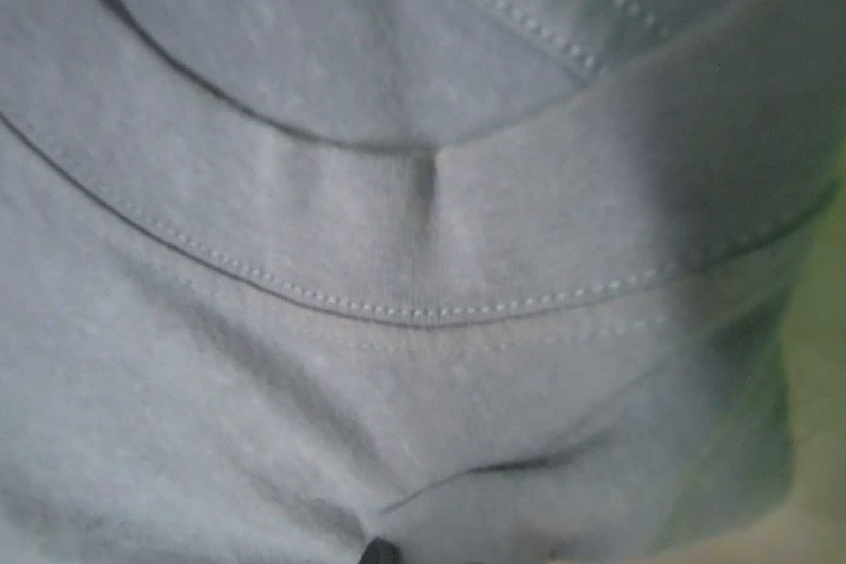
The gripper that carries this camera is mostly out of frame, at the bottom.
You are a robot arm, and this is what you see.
<question>need to line up on the grey-blue t-shirt at [331, 265], how much each way
In mm, please. Roughly is fine.</question>
<answer>Left: 18 mm, up: 67 mm</answer>
